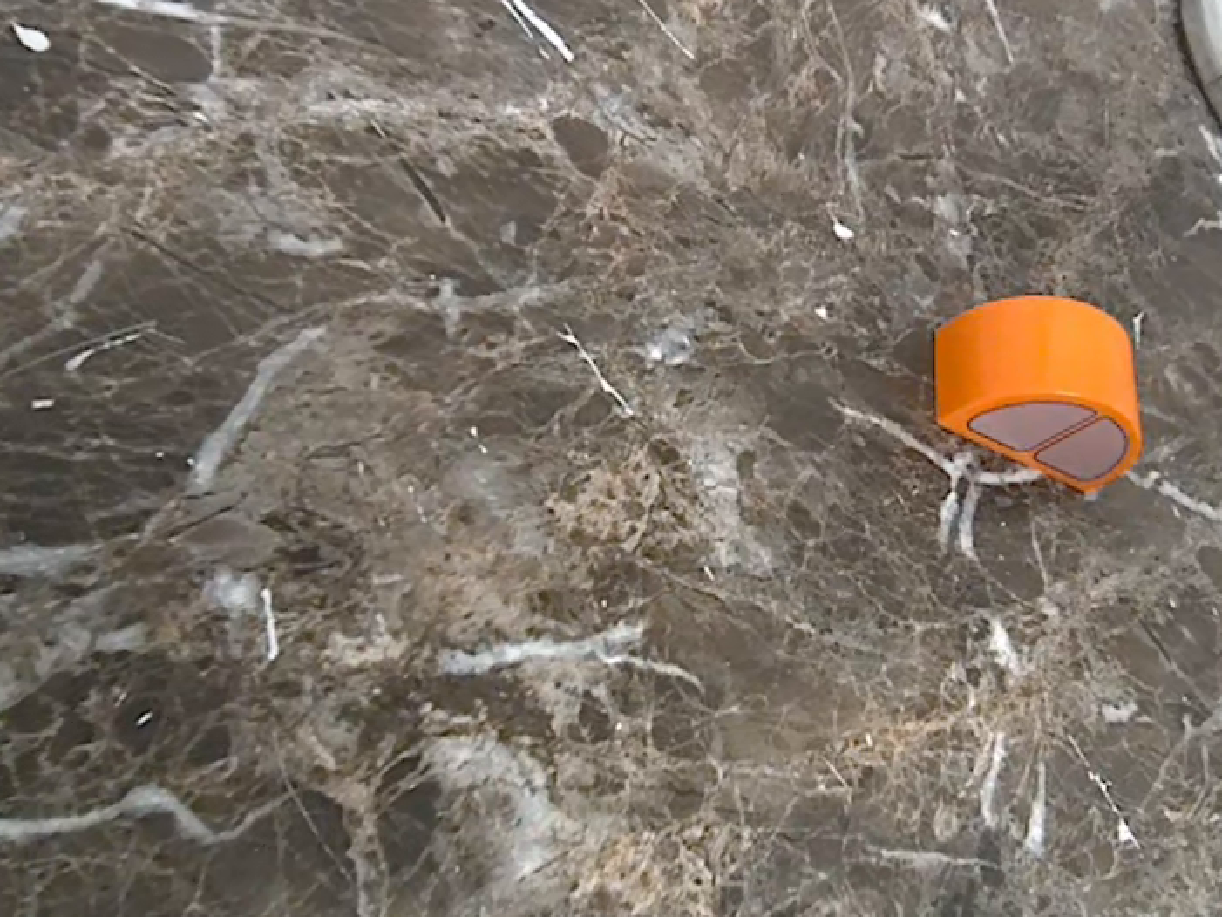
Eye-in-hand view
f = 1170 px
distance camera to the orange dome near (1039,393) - 0.32 metres.
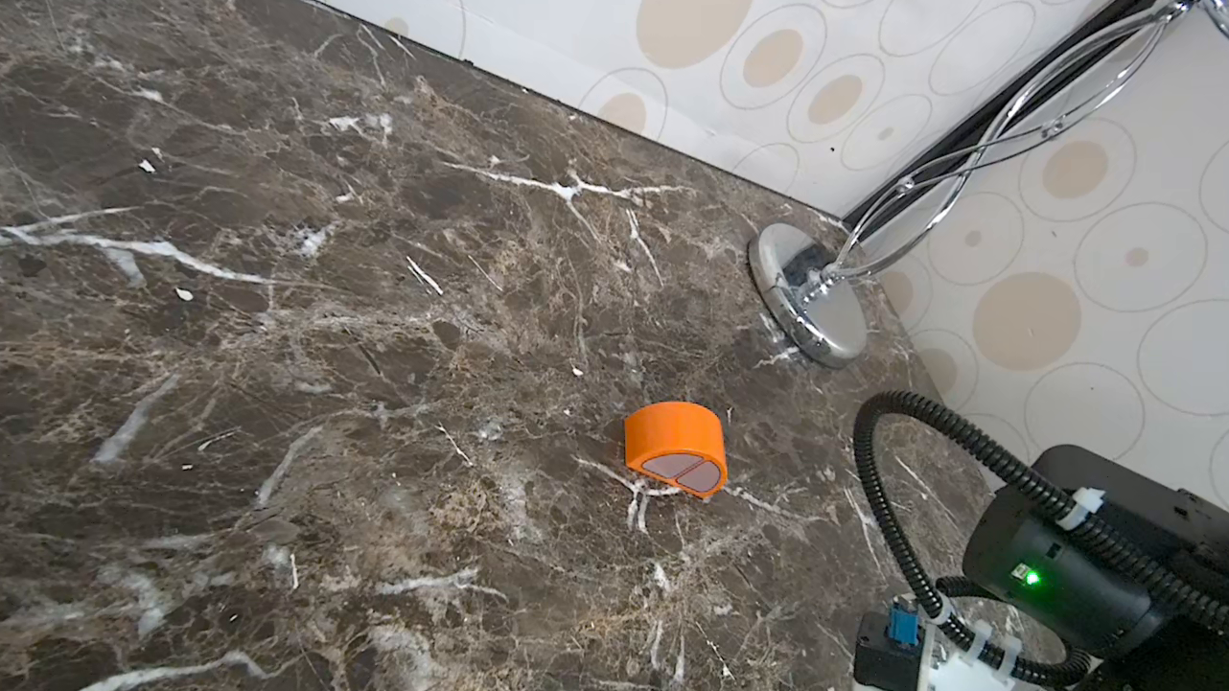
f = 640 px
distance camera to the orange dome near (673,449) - 0.36 metres.
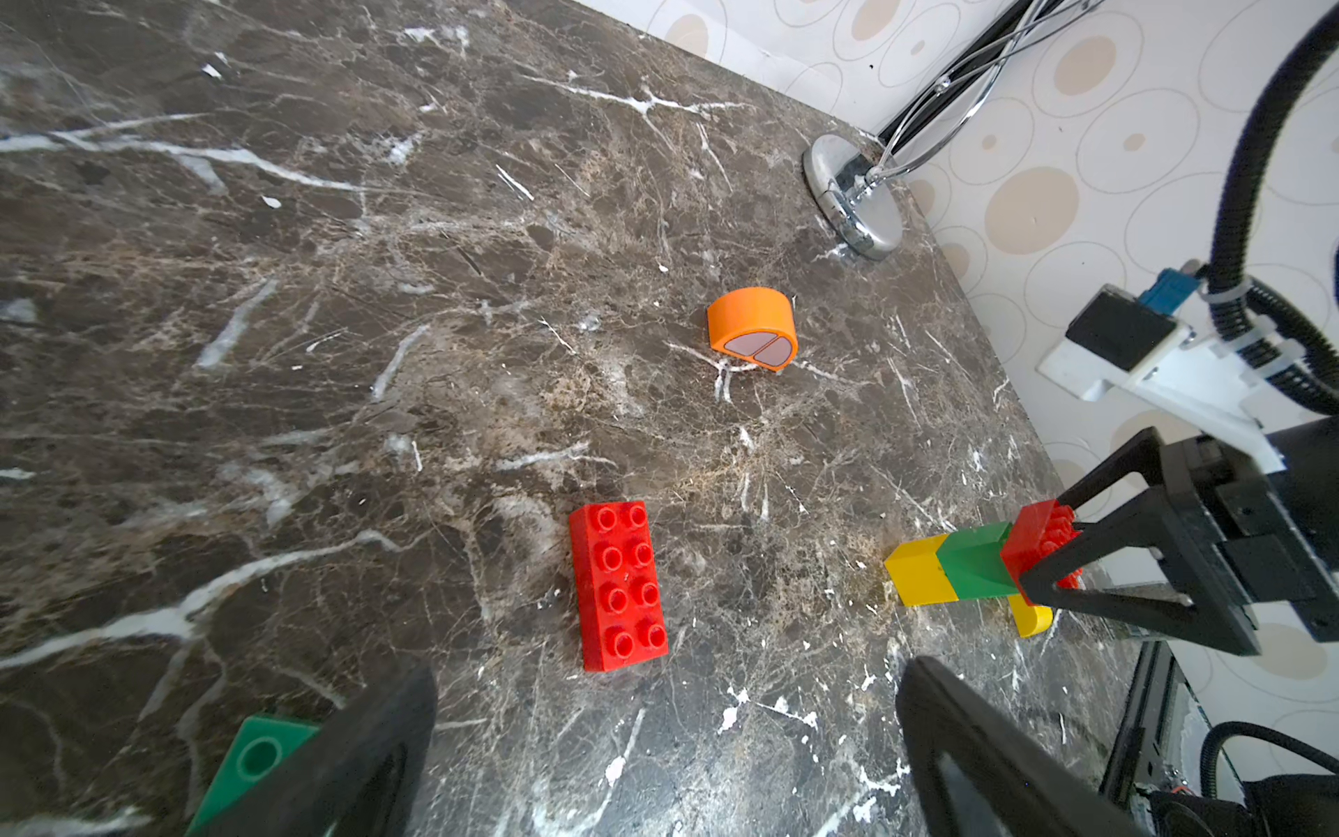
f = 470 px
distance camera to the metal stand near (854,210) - 0.50 metres.
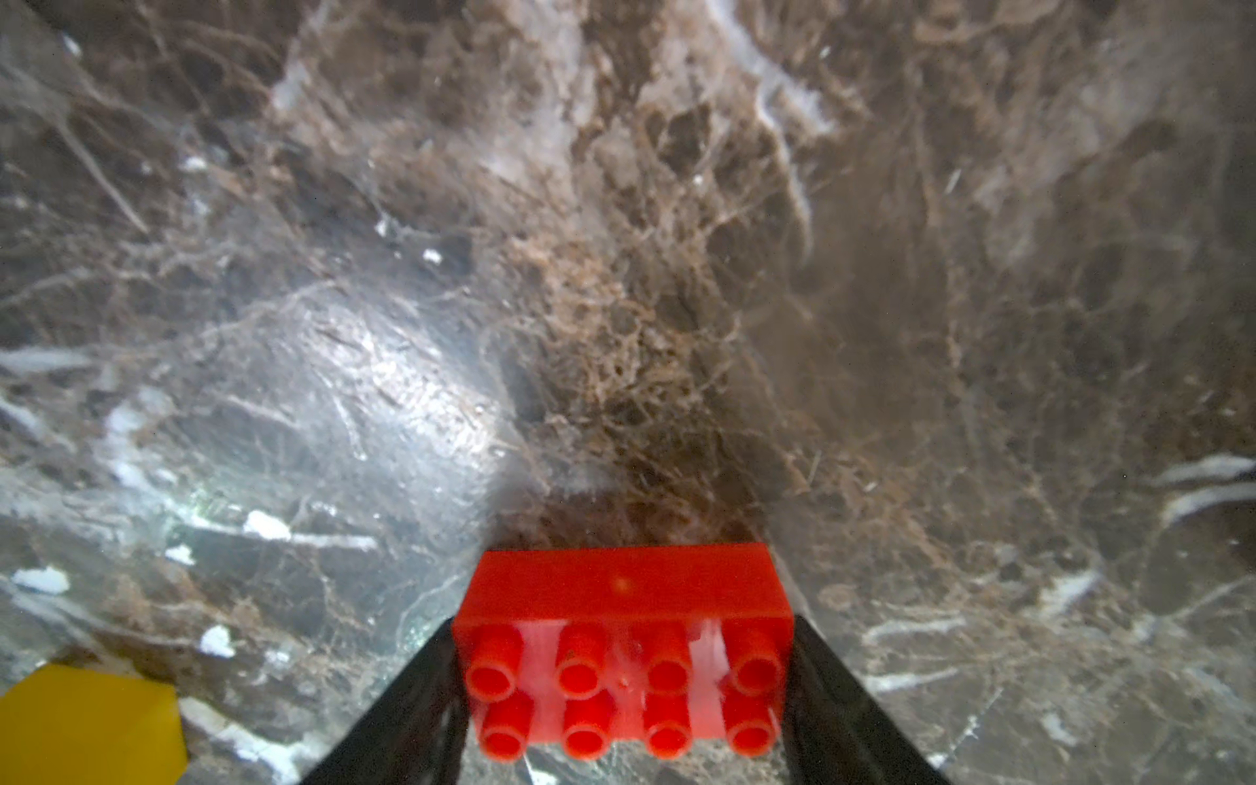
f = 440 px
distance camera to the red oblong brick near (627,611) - 0.08 metres.
